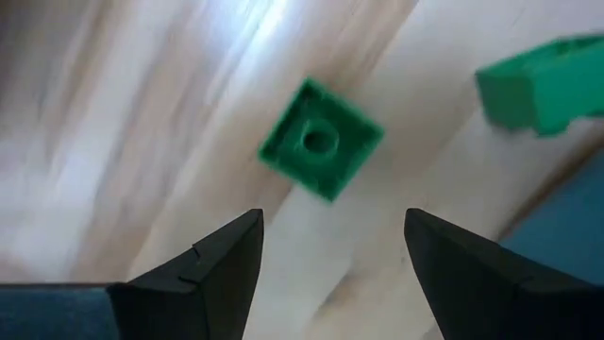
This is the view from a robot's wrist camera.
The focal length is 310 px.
Q1. What's the lateral misalignment of the green block near (542, 86) relative to the jaws?
A) right by 2 in
B) left by 2 in
A1. A

Q2. How far up or down in the gripper frame must the TCP shift to be aligned with the green block near (542, 86)?
A) down by 2 in
B) up by 2 in
A2. B

